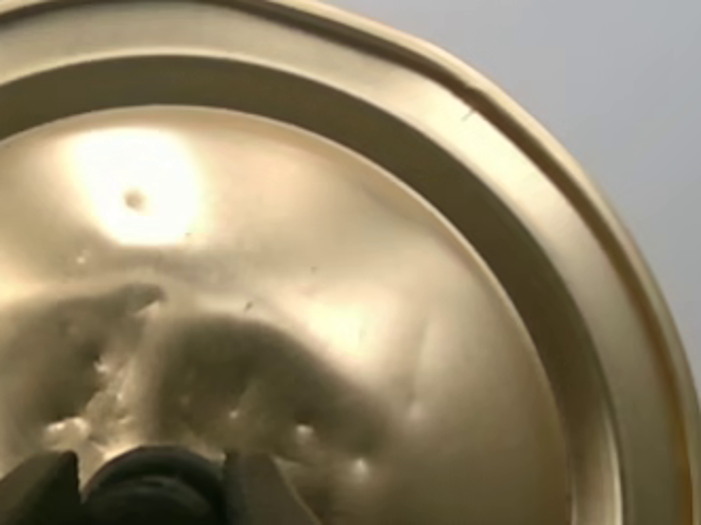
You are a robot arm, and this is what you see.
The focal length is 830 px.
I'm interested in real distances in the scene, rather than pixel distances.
The point at (693, 210) lies at a distance from the point at (644, 197) of about 0.018 m.
In this image, the depth of the point at (513, 13) is roughly 0.319 m.
The distance between the lens and the point at (638, 193) is 0.323 m.
Depth-wise, of the point at (644, 197) and the point at (668, 375), the nearer is the point at (668, 375).
The point at (657, 115) sits 0.324 m from the camera.
